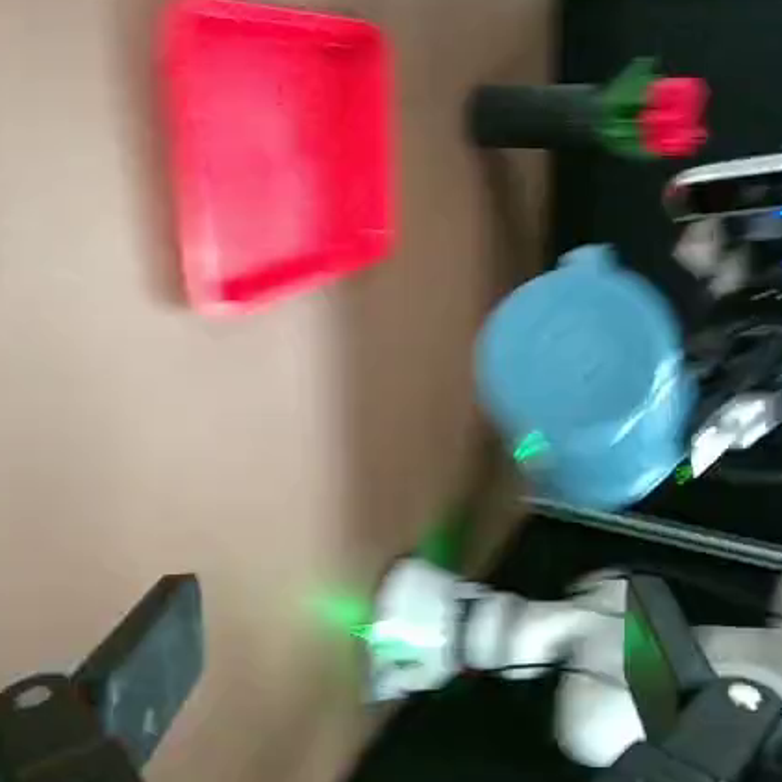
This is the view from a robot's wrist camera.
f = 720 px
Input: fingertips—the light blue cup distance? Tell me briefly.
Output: Looks like 7.1 inches.
